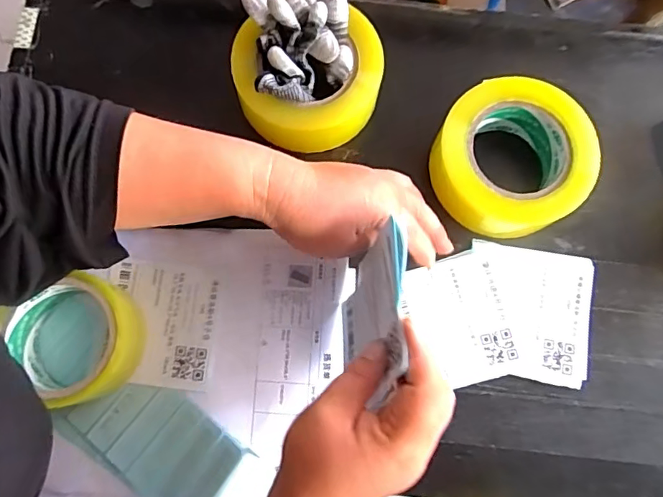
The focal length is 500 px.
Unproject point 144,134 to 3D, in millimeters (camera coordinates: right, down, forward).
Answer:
(-126, -76, 332)

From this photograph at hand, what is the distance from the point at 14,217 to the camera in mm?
303

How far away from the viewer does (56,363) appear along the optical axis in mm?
403

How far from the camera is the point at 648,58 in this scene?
1.586 ft

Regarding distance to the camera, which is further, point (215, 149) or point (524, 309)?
point (524, 309)

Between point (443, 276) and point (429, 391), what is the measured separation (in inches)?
6.61

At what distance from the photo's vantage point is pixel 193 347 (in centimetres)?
40.8

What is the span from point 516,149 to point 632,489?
298 millimetres

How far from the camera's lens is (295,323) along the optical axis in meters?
0.410

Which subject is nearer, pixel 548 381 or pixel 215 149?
pixel 215 149

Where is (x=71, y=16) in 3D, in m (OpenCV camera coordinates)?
(-0.251, -0.224, 0.477)

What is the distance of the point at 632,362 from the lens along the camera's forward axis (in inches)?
16.56

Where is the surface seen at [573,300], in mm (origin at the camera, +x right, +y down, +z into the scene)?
(204, 44, 424)

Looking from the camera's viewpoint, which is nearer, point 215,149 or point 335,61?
point 215,149

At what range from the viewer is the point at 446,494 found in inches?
15.53

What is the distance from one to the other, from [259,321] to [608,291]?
0.976 ft

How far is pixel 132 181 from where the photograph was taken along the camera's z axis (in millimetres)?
327

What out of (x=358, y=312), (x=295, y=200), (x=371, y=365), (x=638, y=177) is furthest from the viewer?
(x=638, y=177)

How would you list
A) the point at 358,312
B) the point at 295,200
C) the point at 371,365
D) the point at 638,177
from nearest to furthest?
the point at 371,365
the point at 295,200
the point at 358,312
the point at 638,177

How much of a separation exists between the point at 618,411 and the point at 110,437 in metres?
0.410

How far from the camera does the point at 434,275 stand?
1.405ft

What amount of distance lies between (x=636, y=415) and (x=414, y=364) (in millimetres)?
251

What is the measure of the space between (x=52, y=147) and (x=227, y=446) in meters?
0.242
